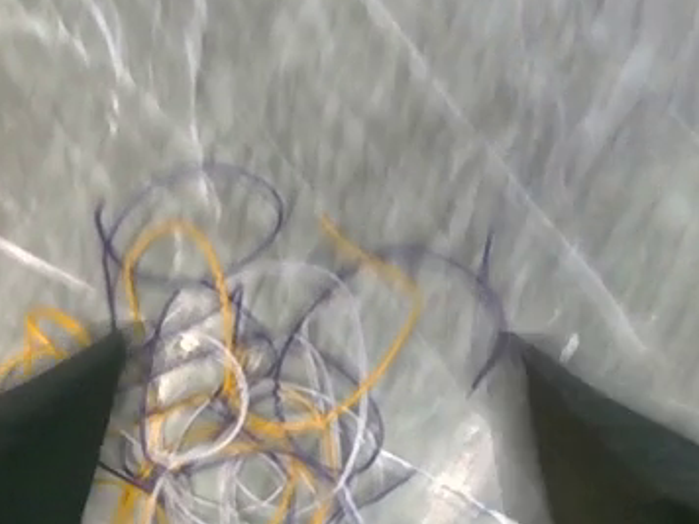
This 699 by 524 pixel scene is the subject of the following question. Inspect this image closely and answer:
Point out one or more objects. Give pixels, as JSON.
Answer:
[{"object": "cables", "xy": [216, 466]}]

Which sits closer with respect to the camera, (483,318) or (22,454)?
(22,454)

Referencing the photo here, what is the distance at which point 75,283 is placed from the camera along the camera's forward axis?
0.340m

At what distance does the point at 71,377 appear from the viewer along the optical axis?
0.417 ft

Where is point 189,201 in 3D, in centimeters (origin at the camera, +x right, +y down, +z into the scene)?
(-7.1, -2.7, 34.1)

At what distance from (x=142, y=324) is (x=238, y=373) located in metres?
0.048

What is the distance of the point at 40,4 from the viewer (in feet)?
1.105

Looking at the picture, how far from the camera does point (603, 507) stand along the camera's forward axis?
107 millimetres

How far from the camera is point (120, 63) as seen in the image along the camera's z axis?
1.111 ft

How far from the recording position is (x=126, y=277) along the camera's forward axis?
0.340 metres

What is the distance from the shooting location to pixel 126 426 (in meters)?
0.342

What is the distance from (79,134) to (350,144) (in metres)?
0.120

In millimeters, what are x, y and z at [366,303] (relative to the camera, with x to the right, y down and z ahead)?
(7, 18, 344)

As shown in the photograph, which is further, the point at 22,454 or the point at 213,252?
the point at 213,252

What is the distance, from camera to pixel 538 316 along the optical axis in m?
0.346

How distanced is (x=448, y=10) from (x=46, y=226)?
203 mm

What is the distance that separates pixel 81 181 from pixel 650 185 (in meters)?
0.255
